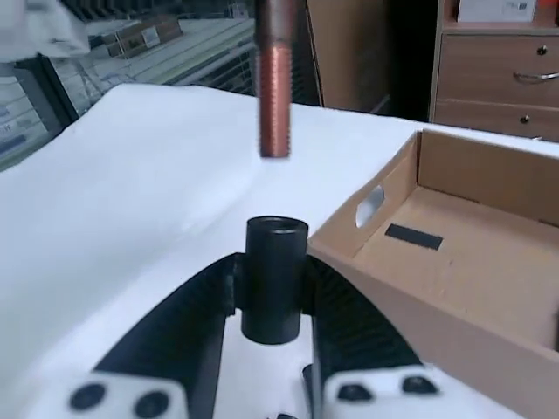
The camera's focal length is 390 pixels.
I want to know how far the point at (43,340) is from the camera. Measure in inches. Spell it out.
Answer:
thirteen inches
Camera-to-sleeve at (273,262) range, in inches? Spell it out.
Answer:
five inches
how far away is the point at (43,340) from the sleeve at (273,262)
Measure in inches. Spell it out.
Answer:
twelve inches
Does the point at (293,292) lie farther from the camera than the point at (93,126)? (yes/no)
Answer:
no
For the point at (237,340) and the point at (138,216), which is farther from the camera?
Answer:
the point at (138,216)
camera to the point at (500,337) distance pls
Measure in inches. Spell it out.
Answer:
eight inches
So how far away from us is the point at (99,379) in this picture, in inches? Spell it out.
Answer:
three inches
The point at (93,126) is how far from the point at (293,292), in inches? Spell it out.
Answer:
twenty-six inches
